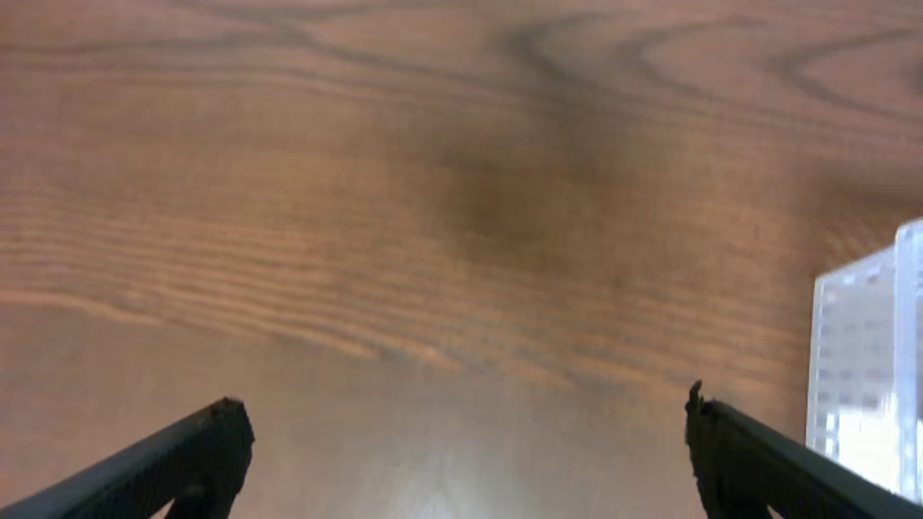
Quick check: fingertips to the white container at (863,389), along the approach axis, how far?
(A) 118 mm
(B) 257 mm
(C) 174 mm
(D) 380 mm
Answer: A
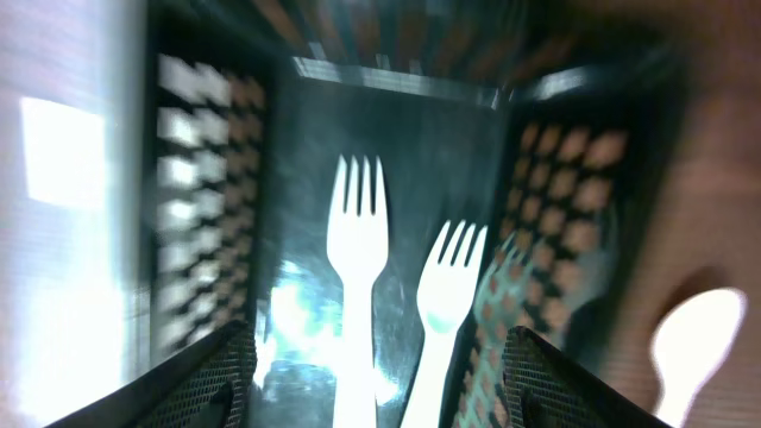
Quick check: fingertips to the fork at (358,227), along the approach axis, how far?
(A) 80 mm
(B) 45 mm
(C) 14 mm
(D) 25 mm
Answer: A
